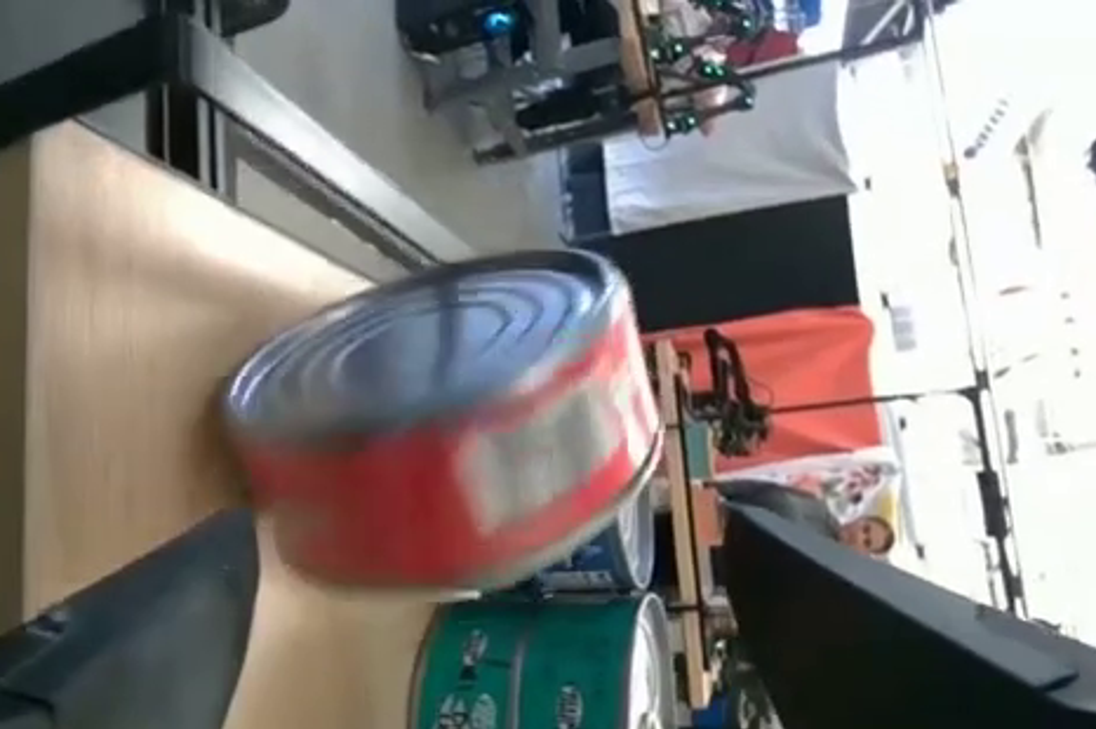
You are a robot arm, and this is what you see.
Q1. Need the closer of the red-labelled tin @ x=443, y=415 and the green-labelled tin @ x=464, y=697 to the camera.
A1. The red-labelled tin

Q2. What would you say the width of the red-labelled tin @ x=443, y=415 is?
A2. Approx. 7.9 cm

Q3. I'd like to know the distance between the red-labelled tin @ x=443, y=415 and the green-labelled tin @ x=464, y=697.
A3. Approx. 13.3 cm

